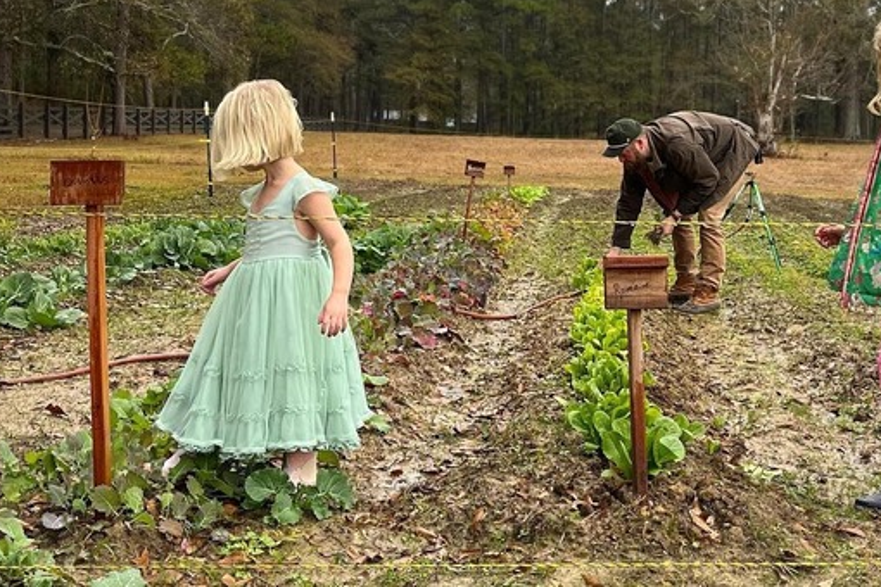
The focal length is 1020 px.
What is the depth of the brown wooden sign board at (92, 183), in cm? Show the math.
Edge pixels: (49, 183), (125, 183)
Real size: about 25.5 cm
Apparent size = 125 - 49 = 76 px
Distance = focal length * real size / apparent size = 1020 * 25.5 / 76 = 342.2 cm
